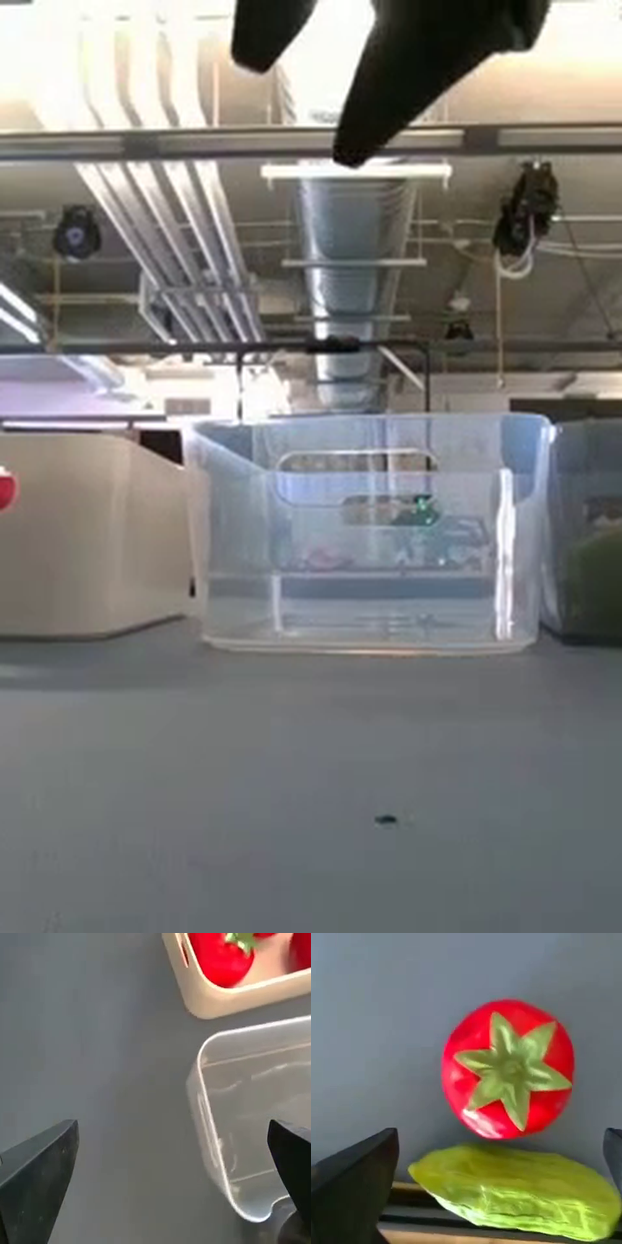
Please state the horizontal and vertical adjustment that aligns the gripper's axis with the tomato at [507, 1070].
[A] right by 0.002 metres / up by 0.024 metres [B] right by 0.002 metres / down by 0.024 metres
A
What's the along-axis gap between the gripper tips and the tomato at [507, 1070], in m?
0.015 metres
From the tips of the fingers, how far forward along the approach axis is the cucumber at [514, 1189]?
[A] 0.025 metres [B] 0.076 metres [C] 0.043 metres
A
How much do the fingers need to go left or right to get in line with the cucumber at [514, 1189], in m?
right by 0.009 metres
on the wrist cam picture how far up or down is the cucumber at [514, 1189] from where the fingers aim
[A] down by 0.044 metres [B] up by 0.044 metres
A
